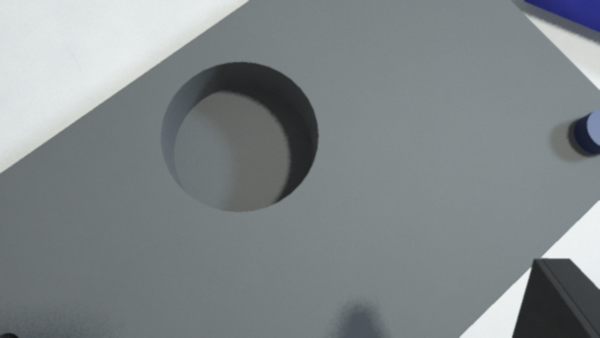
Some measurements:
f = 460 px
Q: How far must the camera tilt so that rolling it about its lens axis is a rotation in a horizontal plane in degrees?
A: Roughly 14°.
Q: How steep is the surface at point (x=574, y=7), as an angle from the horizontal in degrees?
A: Roughly 90°.
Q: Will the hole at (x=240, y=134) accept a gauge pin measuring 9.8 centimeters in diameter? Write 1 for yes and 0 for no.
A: 0
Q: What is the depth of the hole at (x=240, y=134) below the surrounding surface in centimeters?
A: Roughly 1.9 centimeters.
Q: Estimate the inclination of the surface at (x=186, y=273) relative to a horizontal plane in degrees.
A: Roughly 0°.
